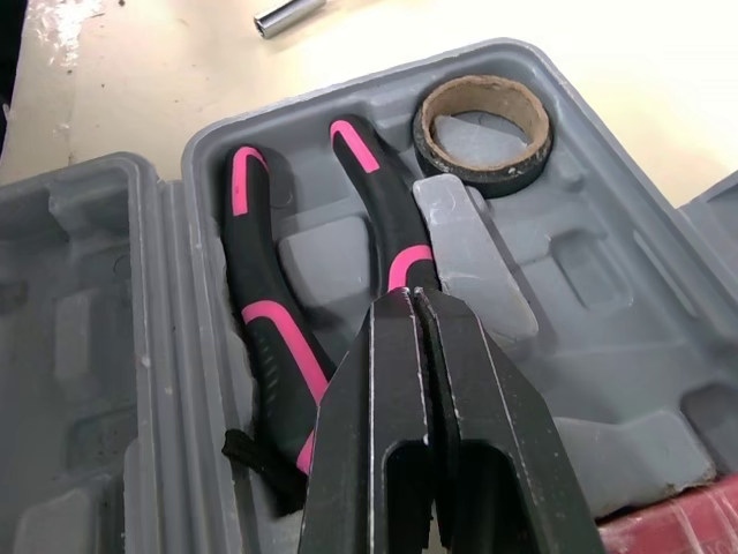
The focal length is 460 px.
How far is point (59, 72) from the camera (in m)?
0.182
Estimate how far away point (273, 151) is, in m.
0.138
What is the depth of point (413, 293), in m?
0.102
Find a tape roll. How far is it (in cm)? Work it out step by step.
Position in the image: (501, 97)
Edges: (420, 107), (547, 157)
Size in pixels = √((547 - 420)² + (157 - 107)²) = 136 px
True size ≈ 3.9 cm
Distance = focal length · true size / size in pixels = 460 · 3.9 / 136 = 13.2 cm
